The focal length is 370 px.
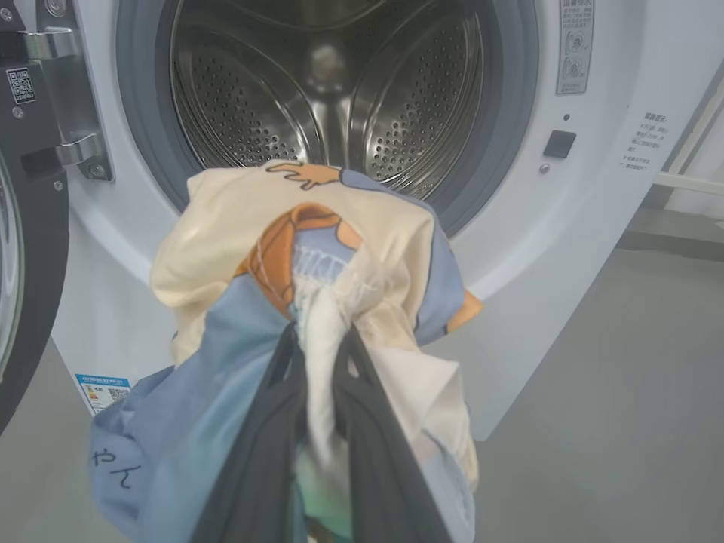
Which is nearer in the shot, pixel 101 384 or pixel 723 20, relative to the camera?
pixel 723 20

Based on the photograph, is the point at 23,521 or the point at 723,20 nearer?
the point at 723,20

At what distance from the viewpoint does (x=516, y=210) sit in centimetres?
35.7

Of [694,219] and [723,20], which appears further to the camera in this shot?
[694,219]

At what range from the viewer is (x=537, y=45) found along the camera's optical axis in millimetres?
275

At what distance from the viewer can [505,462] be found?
58.1 cm

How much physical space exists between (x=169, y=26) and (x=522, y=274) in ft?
1.222

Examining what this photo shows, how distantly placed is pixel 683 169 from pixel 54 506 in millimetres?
1746

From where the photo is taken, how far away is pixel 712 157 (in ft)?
3.885

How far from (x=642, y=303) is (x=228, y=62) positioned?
1.105m

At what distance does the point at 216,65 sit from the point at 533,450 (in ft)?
2.404

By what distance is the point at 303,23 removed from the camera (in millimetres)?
481

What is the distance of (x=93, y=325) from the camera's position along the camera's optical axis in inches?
14.58

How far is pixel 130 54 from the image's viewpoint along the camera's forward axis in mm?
237

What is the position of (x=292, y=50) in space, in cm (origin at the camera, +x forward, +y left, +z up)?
(50.6, 9.8, 31.1)

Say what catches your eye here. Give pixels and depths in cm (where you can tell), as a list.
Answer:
- cloth (225, 226)
- drum (331, 90): 55.3 cm

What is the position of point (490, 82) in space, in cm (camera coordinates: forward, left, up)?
(30.0, -10.3, 15.1)

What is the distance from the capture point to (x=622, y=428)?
0.668 meters
